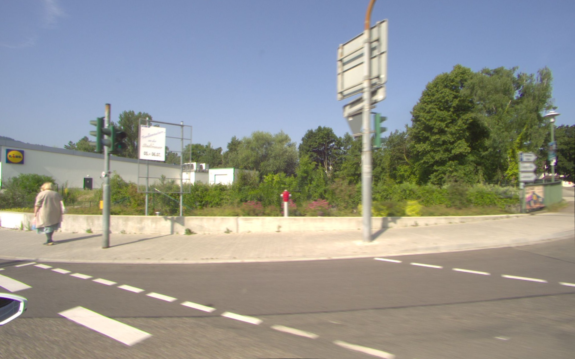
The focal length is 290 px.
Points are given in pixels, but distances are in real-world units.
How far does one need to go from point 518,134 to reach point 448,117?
25.9ft

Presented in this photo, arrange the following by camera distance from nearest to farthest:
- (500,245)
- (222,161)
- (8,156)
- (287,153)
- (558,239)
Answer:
1. (500,245)
2. (558,239)
3. (8,156)
4. (287,153)
5. (222,161)

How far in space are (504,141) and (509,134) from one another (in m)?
1.02

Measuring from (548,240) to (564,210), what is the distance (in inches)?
241

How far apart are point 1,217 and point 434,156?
42.1m

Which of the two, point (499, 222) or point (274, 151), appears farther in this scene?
point (274, 151)

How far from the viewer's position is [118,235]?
8856 mm

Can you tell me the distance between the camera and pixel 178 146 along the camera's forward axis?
1135 cm

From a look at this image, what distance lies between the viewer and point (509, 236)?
23.8 feet

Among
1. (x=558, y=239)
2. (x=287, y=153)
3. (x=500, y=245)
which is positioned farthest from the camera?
(x=287, y=153)

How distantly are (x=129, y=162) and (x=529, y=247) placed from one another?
62.9m

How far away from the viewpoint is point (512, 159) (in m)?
34.7

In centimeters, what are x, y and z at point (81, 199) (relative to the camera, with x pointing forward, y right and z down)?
(3504, -2459, 164)

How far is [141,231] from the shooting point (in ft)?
30.5

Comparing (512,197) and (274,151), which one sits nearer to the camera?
(512,197)

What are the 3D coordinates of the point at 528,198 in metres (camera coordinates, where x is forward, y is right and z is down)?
(10.62, 8.69, 0.47)

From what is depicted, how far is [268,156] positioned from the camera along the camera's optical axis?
222 feet

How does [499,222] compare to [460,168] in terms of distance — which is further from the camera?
[460,168]

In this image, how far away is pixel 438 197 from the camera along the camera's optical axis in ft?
74.6

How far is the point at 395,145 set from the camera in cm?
4880

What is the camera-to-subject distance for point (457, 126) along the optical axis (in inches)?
1543

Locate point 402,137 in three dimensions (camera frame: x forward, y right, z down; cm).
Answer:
(4774, 1855, -736)

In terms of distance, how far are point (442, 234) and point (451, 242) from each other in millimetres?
1078
